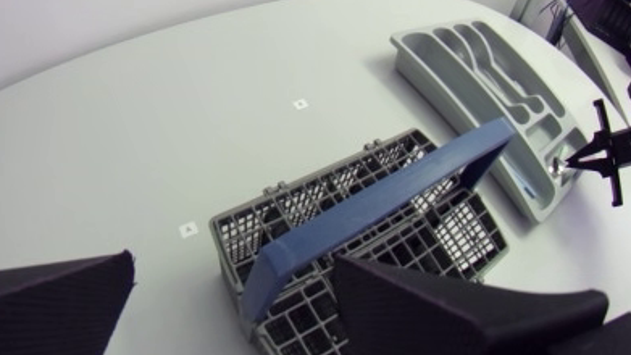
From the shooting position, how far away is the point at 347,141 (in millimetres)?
482

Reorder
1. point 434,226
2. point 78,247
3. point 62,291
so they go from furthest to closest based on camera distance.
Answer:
point 78,247 > point 434,226 > point 62,291

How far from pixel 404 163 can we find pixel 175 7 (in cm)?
48.6

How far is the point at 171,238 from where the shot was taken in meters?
0.366

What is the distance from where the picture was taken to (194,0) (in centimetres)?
56.9

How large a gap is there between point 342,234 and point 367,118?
0.364 m

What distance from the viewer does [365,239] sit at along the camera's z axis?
279 millimetres

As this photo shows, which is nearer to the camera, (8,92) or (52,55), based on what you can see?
(8,92)

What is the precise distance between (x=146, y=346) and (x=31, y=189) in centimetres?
25.1

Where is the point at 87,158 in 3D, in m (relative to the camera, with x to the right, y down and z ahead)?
(-0.285, -0.023, 0.397)

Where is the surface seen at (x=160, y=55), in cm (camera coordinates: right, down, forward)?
(-24.0, -19.5, 51.9)

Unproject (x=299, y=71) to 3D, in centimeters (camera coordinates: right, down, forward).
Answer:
(-2.2, -16.1, 54.2)

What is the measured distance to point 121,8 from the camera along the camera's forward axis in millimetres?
494

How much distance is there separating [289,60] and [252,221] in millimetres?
354

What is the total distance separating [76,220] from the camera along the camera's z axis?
351mm

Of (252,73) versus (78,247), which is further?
(252,73)

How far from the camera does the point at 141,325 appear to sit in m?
0.309

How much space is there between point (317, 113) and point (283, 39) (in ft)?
0.572

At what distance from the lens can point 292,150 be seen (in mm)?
458

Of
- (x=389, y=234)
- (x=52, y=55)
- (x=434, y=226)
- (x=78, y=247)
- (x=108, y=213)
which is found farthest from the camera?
(x=52, y=55)

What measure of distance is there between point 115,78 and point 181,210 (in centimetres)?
25.8

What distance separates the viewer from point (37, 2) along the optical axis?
1.261 feet

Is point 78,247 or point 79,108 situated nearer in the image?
point 78,247
